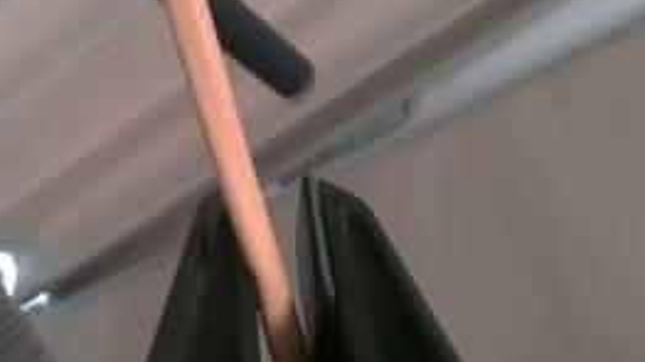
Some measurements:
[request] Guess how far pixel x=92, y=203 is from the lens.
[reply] 1.54 m
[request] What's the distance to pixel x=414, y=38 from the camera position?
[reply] 1.34 m
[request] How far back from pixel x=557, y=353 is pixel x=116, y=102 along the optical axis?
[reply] 0.33 m
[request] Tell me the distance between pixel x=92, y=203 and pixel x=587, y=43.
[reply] 0.92 m
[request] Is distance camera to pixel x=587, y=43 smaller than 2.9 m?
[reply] yes
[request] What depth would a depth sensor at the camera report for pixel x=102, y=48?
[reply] 1.22 m
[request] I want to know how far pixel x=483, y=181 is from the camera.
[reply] 1.15 m
